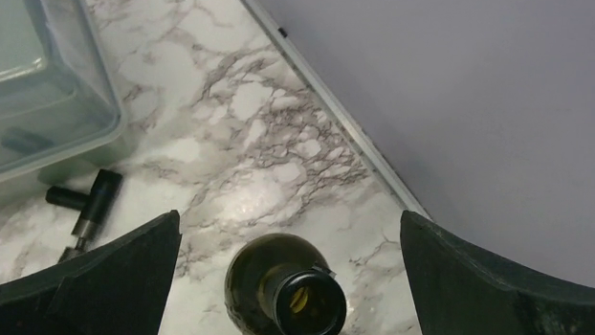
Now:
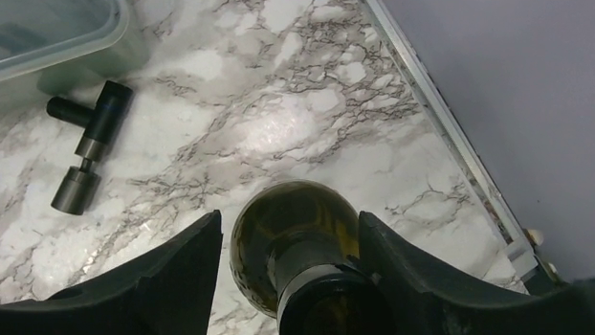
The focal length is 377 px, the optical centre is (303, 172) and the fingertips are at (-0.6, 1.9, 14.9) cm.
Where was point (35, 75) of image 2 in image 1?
[39, 169]
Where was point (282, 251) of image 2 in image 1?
[266, 282]
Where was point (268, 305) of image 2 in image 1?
[260, 334]
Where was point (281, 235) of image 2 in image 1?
[264, 272]
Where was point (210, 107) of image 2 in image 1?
[191, 185]
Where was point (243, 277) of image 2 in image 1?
[238, 312]
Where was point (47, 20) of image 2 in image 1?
[56, 126]
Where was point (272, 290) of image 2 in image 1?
[265, 319]
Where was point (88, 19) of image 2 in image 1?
[95, 122]
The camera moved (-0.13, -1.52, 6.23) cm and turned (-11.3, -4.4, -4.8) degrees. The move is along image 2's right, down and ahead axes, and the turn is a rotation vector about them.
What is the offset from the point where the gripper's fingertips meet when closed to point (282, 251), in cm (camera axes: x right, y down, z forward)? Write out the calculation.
In image 1: (266, 282)
Lens distortion: small
Without the rotation = (266, 282) rotated by (11.3, 4.4, 4.8) degrees = (290, 202)
Disparity in y = 202 - 251 = -49 px
Pixels from centre = 202 - 172 = 30 px
Depth = (focal length * move down - pixels from centre * move ahead) / disparity = (377 * (-1.52) - 30 * 6.23) / (-49) = (-573.04 - 186.9) / (-49) = -759.94 / (-49) = 15.5 cm
Right of the camera = (x - centre x) * depth / focal length = (282 - 303) * 15.5 / 377 = -0.9 cm
Down from the camera = (y - centre y) * depth / focal length = (251 - 172) * 15.5 / 377 = 3.2 cm
From the fingertips = (right, down, depth) - fingertips = (-0.9, 3.2, 15.5) - (-0.6, 1.9, 14.9) = (-0.3, 1.3, 0.6) cm
Between the fingers? maybe
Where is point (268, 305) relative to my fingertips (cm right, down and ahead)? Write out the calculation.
In image 1: (260, 334)
Lens distortion: small
Without the rotation = (260, 334) rotated by (11.3, 4.4, 4.8) degrees = (281, 248)
Disparity in y = 248 - 305 = -57 px
Pixels from centre = 248 - 172 = 76 px
Depth = (focal length * move down - pixels from centre * move ahead) / disparity = (377 * (-1.52) - 76 * 6.23) / (-57) = (-573.04 - 473.48) / (-57) = -1046.52 / (-57) = 18.4 cm
Right of the camera = (x - centre x) * depth / focal length = (268 - 303) * 18.4 / 377 = -1.7 cm
Down from the camera = (y - centre y) * depth / focal length = (305 - 172) * 18.4 / 377 = 6.5 cm
From the fingertips = (right, down, depth) - fingertips = (-1.7, 6.5, 18.4) - (-0.6, 1.9, 14.9) = (-1.1, 4.6, 3.5) cm
Between the fingers? no
